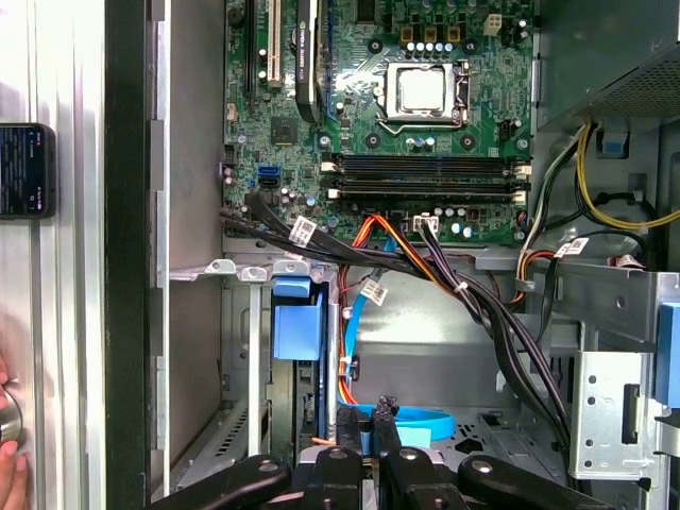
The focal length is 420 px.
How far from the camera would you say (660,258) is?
1.071ft

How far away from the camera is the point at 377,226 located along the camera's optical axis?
0.34 m

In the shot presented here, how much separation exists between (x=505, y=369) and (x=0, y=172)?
42.2 cm

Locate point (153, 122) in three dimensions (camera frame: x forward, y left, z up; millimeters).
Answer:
(187, 84, 62)

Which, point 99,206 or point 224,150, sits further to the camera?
point 99,206

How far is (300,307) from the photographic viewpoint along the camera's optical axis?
0.20 m

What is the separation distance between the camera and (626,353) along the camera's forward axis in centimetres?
19.3

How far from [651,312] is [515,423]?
18.6 cm

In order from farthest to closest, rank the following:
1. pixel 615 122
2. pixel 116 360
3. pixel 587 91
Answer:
pixel 615 122, pixel 587 91, pixel 116 360

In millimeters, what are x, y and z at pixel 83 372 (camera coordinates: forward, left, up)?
(372, 230, -101)

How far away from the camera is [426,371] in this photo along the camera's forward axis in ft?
1.18

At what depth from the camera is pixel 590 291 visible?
245 millimetres

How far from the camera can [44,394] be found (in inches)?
14.74

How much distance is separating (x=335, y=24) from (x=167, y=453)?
1.054 ft

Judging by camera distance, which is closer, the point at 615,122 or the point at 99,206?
the point at 615,122

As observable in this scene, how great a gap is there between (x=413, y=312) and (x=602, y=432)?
179mm

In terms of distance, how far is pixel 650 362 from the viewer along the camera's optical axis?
193 millimetres
